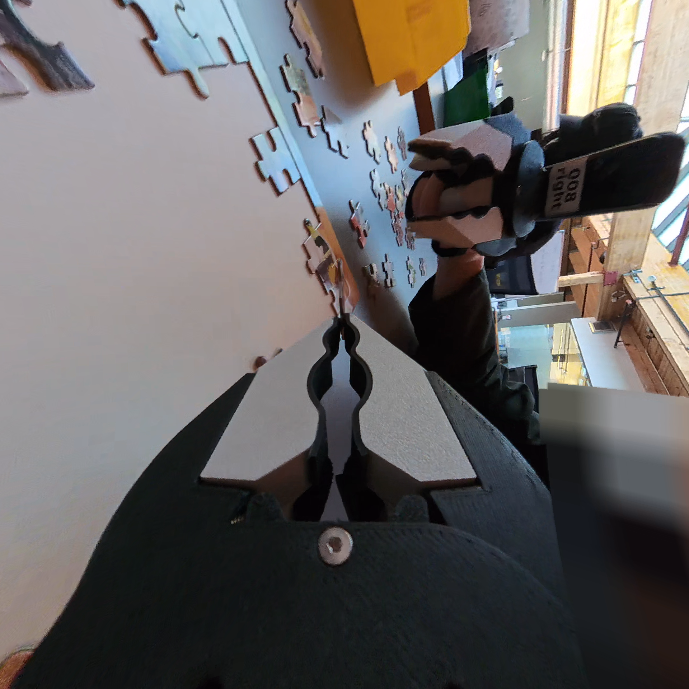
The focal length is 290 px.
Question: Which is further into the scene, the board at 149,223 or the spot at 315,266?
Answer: the spot at 315,266

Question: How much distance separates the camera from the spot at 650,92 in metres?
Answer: 4.154 m

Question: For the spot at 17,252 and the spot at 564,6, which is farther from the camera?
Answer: the spot at 564,6

